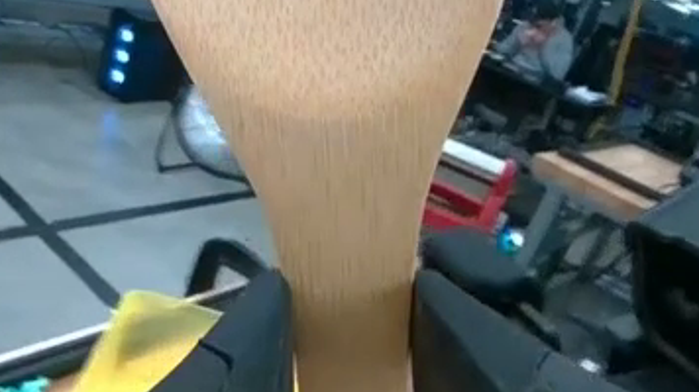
Please tell me the depth of the pale wooden spatula blade at pixel x=326, y=49 as seen from the camera.
0.09 m
Calculate the distance from the pale wooden spatula blade at pixel x=326, y=49 to the spot at pixel x=507, y=83.
4.53 m
Compare the depth of the spot at pixel x=591, y=181 and the spot at pixel x=167, y=196; which is closer to the camera?
the spot at pixel x=591, y=181
Tell me how far into the scene the spot at pixel x=419, y=304 sits, measured from the camera.
0.10 m
How far from the spot at pixel x=591, y=181 is the spot at pixel x=167, y=196?
1.70 m
What distance separates the spot at pixel x=507, y=83 from the camera?
4.43 m
what is distance between the spot at pixel x=535, y=377 and the spot at pixel x=419, y=304
0.03 m
Camera distance of the spot at pixel x=542, y=212?
2.09 m
